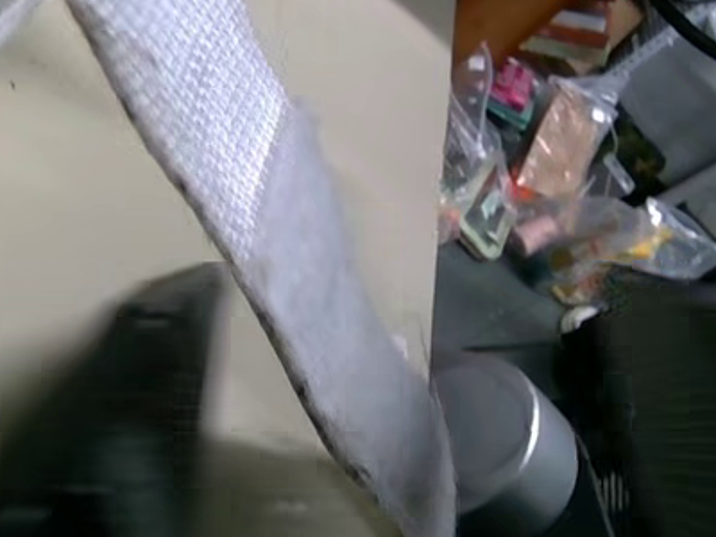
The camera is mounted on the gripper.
Please report the distance between the lens and the surface at 554,18. Use millimetres. Digits only. 1291
camera to the surface at 519,375 distance pls
Use millimetres. Digits only. 324
nearer the camera? the surface at 382,290 or the surface at 222,68 surface at 222,68
Kindly provide the distance between the surface at 519,375 and the surface at 222,68. Use millimetres. Digits only. 278
The surface at 425,494 vs the surface at 412,255, which is nearer the lens? surface at 425,494
Compute the depth of the surface at 36,49 in camera coordinates. Use millimetres. Digits only. 116
